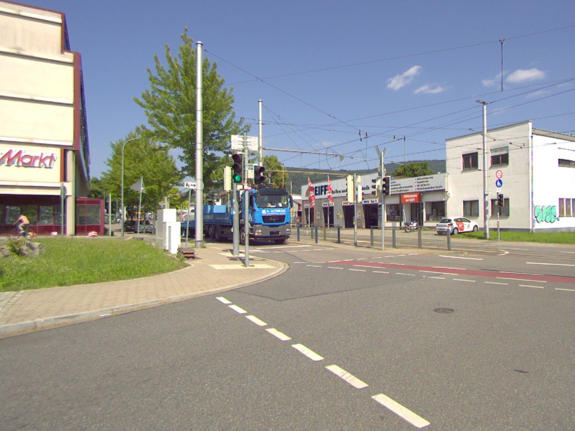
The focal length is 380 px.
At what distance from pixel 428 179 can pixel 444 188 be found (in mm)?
2080

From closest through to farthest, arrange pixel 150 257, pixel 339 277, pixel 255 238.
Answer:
pixel 339 277 < pixel 150 257 < pixel 255 238

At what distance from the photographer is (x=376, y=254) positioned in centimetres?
1460

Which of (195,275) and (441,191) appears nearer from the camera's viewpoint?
(195,275)

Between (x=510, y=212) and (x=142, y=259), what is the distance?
102ft

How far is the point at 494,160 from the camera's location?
35.0 m

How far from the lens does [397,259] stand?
1312 centimetres

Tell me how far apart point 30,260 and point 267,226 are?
43.4ft

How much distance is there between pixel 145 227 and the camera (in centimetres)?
4314

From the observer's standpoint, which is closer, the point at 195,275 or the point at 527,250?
the point at 195,275

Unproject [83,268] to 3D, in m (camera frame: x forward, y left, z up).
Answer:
(8.79, 4.61, -1.16)

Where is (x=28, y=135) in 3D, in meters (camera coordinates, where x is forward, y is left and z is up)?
(32.50, 21.62, 6.39)

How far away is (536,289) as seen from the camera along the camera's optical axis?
776 cm

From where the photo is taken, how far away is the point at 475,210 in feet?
116

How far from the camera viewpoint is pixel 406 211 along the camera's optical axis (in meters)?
43.4

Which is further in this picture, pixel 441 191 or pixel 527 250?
pixel 441 191

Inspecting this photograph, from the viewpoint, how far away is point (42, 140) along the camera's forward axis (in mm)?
32820

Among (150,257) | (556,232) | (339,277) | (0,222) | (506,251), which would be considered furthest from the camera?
(0,222)

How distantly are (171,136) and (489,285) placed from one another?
17.4 metres

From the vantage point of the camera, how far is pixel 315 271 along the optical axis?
396 inches

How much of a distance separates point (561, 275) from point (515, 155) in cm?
2567

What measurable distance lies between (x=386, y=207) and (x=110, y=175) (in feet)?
111

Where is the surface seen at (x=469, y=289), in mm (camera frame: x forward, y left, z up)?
(7826, -3747, -1454)
